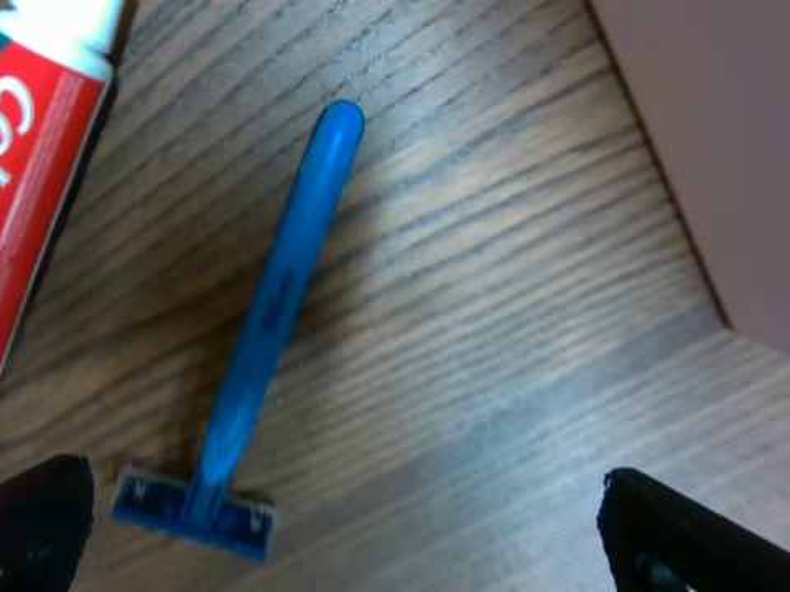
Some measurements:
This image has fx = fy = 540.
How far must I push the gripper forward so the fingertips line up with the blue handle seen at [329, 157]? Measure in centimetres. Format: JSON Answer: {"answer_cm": 4.8}
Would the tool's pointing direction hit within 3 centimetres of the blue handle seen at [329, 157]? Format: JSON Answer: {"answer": false}
